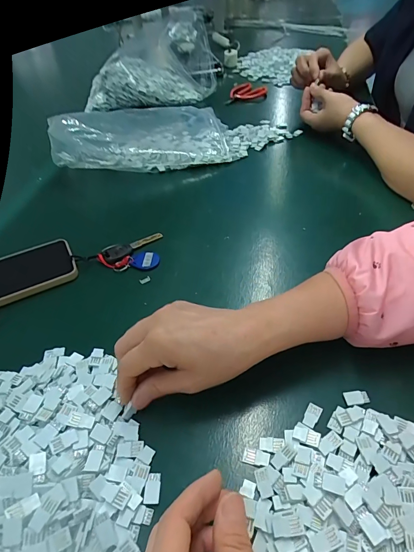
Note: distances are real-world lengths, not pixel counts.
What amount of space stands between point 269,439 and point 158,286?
0.209 meters

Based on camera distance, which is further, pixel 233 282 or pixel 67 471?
pixel 233 282

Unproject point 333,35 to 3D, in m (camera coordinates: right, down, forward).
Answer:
(0.414, -0.783, 1.110)

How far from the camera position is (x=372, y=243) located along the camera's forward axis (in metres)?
0.304

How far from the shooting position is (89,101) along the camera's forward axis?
79.2 cm

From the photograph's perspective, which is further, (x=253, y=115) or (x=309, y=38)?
(x=309, y=38)

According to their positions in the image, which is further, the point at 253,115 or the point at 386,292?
the point at 253,115

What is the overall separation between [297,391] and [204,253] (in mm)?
218

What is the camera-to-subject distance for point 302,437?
0.831ft

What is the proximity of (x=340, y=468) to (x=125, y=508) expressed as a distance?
15.8 centimetres

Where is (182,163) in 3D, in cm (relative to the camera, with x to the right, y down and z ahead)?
(-4.1, -19.1, 57.7)

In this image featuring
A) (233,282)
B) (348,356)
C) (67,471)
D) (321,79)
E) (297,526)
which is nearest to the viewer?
(297,526)

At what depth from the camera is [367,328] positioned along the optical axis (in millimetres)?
273

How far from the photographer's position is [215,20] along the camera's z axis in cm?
124.1

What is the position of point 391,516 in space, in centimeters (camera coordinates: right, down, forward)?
(12.3, 16.1, 21.0)

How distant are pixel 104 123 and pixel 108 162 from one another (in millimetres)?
120

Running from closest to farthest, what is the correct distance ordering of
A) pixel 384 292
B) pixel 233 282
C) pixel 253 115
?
pixel 384 292, pixel 233 282, pixel 253 115

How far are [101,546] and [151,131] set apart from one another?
25.83 inches

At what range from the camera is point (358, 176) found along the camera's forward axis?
54.3 cm

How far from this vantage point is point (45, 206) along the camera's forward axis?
566 millimetres

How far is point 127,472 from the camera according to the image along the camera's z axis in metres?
0.250

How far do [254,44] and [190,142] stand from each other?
1006mm

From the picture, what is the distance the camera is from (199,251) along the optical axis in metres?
0.441
